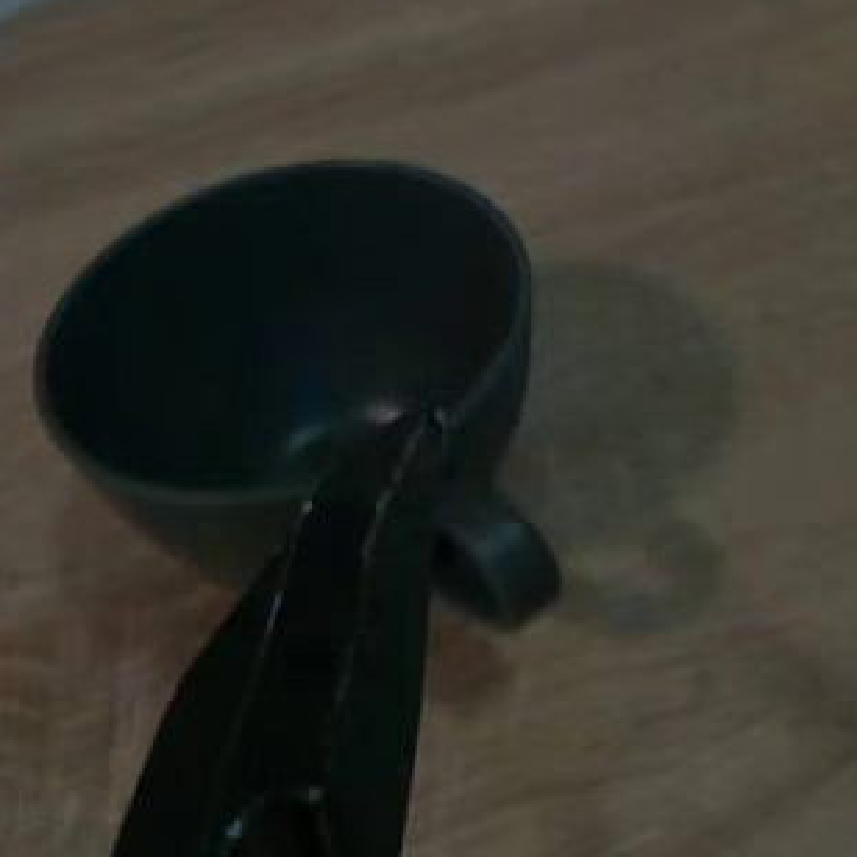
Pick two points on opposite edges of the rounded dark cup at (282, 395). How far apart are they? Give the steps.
Physical size: about 9.1 cm
Opposite edges: (37, 395), (524, 395)
Size in the image = 524 - 37 = 487 px
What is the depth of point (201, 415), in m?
0.245
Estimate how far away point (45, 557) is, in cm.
25.9
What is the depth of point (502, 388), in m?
0.207
